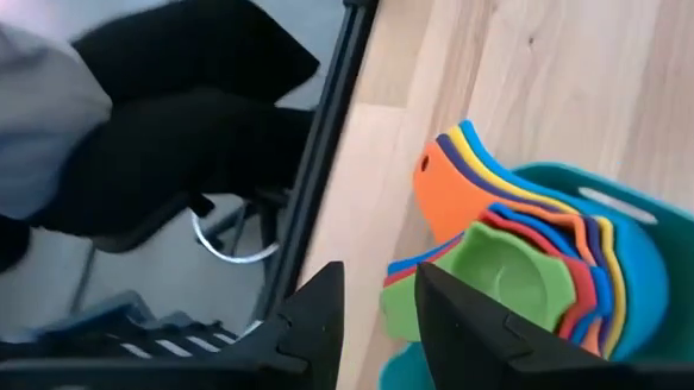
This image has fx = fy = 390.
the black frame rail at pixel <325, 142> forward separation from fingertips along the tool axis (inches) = 9.0
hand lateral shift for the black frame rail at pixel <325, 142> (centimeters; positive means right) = -2.9
